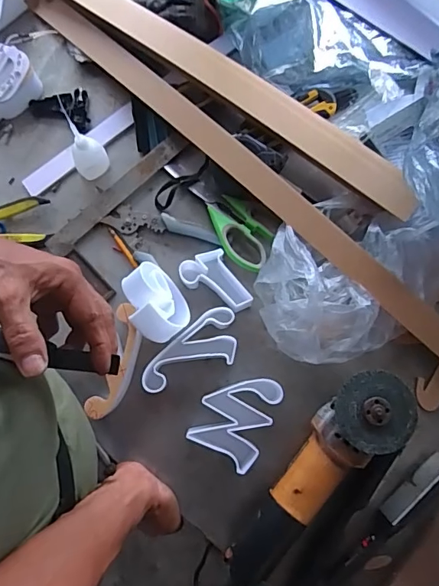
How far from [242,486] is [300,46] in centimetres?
59.8

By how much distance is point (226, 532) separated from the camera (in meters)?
0.55

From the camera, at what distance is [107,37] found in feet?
2.07

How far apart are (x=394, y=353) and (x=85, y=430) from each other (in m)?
0.40

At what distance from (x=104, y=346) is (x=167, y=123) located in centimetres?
35.9

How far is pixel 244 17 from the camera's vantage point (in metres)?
0.61

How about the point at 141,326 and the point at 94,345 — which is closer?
the point at 94,345

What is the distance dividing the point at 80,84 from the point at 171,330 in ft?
1.29

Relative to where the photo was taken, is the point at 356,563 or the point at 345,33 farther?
the point at 345,33

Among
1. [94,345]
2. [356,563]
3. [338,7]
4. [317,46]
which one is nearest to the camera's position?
[94,345]

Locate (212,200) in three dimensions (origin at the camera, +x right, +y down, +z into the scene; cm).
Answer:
(-1.0, -12.6, 61.3)

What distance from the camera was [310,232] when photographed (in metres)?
0.57

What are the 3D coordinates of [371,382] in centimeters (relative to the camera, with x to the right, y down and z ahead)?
(16.6, 9.8, 49.1)

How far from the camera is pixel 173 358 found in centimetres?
54.8

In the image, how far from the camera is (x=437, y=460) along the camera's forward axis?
543 millimetres

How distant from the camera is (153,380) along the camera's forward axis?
1.777ft

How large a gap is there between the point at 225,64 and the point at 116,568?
1262mm

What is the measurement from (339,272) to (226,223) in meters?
0.16

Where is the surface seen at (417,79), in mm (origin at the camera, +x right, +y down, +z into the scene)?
(289, -312, 655)

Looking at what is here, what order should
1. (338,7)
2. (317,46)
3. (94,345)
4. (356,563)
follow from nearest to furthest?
(94,345) → (356,563) → (317,46) → (338,7)

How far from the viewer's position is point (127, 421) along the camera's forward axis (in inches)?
22.54

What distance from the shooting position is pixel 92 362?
382mm
